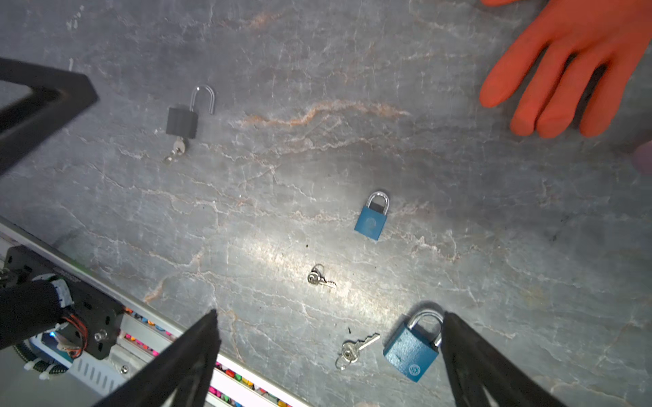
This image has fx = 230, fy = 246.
Out of the padlock located at (411, 352) and the orange glove located at (571, 36), the TCP is closer to the padlock.
To point right at the small silver key located at (351, 348), the image-frame shift for the gripper is down.
For alignment with the small silver key located at (351, 348), the direction of travel is right.
